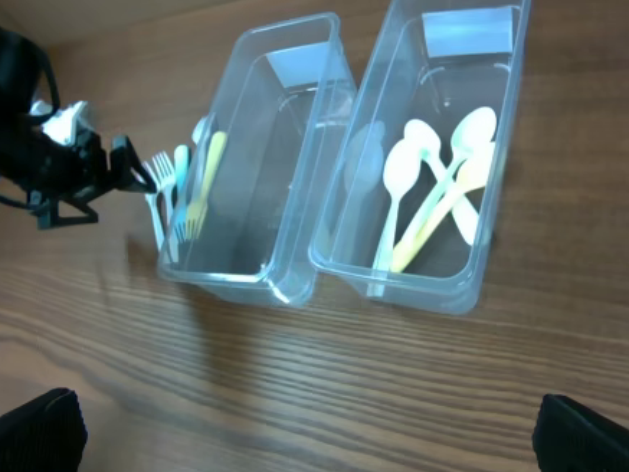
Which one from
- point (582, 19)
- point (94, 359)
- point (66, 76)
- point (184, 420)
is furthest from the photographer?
point (66, 76)

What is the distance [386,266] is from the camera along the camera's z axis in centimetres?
44.2

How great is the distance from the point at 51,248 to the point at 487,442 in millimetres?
628

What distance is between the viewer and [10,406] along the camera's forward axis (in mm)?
568

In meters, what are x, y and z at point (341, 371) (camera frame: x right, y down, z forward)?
(0.025, 0.124, 0.424)

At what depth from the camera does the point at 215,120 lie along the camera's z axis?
0.527 meters

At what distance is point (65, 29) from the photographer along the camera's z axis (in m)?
0.948

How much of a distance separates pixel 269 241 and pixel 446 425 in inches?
10.34

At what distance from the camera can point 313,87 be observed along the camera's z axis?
600 millimetres

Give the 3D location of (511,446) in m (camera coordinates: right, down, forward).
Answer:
(0.148, 0.158, 0.348)

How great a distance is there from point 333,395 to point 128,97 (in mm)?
615

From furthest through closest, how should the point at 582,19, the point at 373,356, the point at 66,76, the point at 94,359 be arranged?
1. the point at 66,76
2. the point at 94,359
3. the point at 582,19
4. the point at 373,356

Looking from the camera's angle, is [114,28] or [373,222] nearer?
[373,222]

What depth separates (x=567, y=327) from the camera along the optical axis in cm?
37.0

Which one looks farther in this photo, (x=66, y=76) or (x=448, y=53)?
(x=66, y=76)

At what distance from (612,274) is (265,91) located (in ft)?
1.384

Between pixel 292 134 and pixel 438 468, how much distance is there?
39.9cm

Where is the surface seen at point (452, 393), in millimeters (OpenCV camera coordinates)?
(113, 129, 380)

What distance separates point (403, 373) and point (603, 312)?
16.4 centimetres

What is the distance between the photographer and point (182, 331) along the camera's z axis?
516mm

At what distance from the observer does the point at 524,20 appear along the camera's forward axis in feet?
1.323

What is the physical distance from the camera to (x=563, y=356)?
362 mm

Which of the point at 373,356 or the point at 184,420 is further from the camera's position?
the point at 184,420
